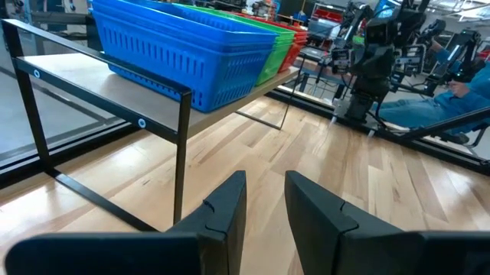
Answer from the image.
What is the projected distance from the fingertips to the red basket at (302, 33) along the approach direction? Tell me briefly. The red basket at (302, 33): 34.3 centimeters.
Up-down offset from the TCP line to the blue basket at (220, 73), per the wrist camera? Tell me briefly. 3.8 centimeters up.
Going 25 centimeters along the direction the fingers point: short of the blue basket at (220, 73) still? Reply YES or NO. NO
Compute the up-down displacement of the red basket at (302, 33) from the gripper's pointing axis in the end effector's frame. Tell me briefly. 8.0 centimeters up relative to the gripper axis.
does the gripper need to shift left to line up with the red basket at (302, 33)
Reply YES or NO. NO
Estimate the left/right move needed to align the gripper with the blue basket at (220, 73). Tell me briefly. Looks like 3.1 centimeters left.
